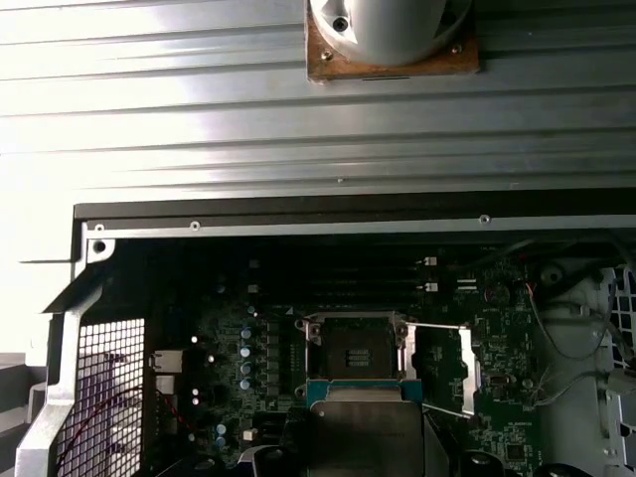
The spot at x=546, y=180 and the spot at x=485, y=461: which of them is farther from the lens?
The spot at x=546, y=180 is the farther one.

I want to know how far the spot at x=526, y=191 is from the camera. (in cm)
It's roughly 17.9 cm from the lens.

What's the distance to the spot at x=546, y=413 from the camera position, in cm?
Its depth is about 31.7 cm.

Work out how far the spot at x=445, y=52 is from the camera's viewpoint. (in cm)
Close to 35.8 cm.

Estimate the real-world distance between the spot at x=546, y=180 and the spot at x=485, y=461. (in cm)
Roughly 30.8 cm in a straight line.

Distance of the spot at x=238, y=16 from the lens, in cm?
It's roughly 38.7 cm from the lens.

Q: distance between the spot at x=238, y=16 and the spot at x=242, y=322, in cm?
Estimated: 29.8 cm.

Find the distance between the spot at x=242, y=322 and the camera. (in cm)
The camera is 33.0 cm from the spot at x=242, y=322.

